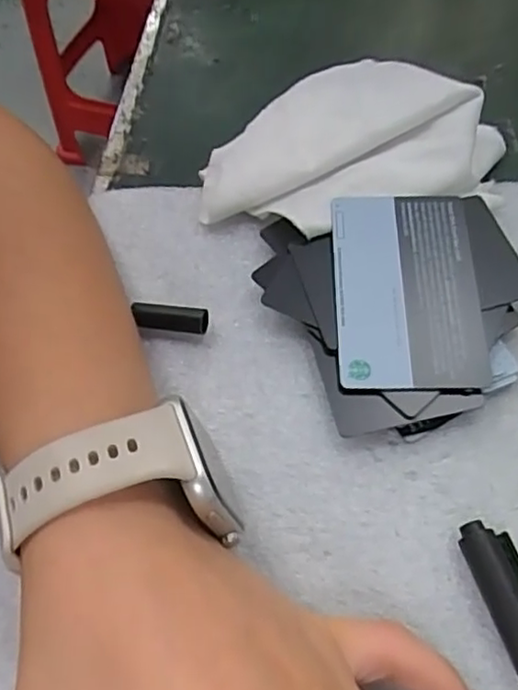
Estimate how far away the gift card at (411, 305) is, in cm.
24.4
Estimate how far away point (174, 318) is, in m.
0.247
